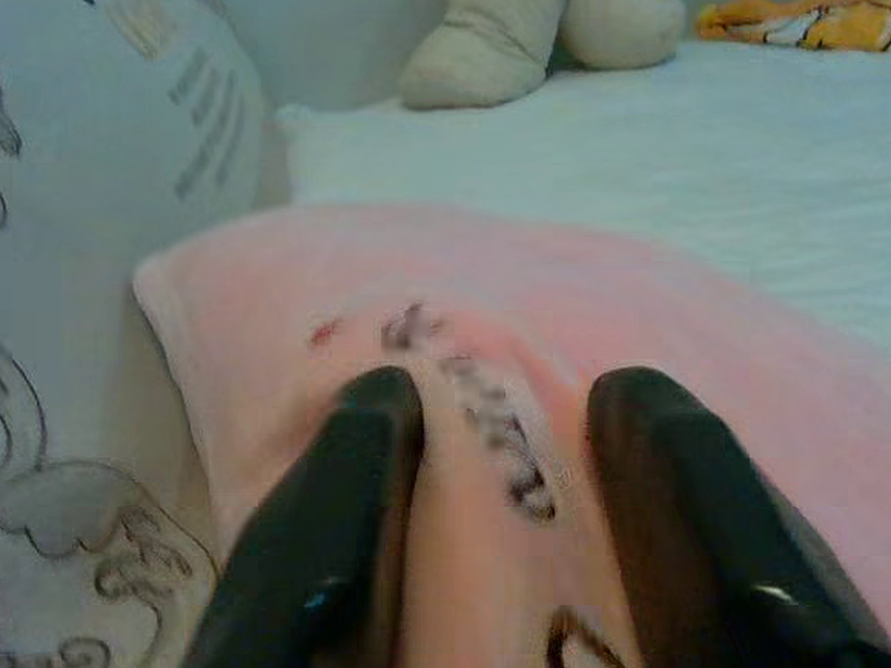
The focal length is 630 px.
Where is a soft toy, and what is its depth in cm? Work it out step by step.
Pixel: (487, 57)
Endpoints: (427, 37), (678, 37)
Size in the image = 678 − 427 = 251 px
Physical size ≈ 40.9 cm
Distance from the camera = focal length × physical size / size in the image = 630 × 40.9 / 251 = 102.7 cm
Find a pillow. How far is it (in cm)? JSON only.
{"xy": [504, 315], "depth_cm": 14.3}
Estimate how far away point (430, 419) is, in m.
0.10
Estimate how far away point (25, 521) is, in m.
0.18
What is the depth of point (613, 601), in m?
0.08
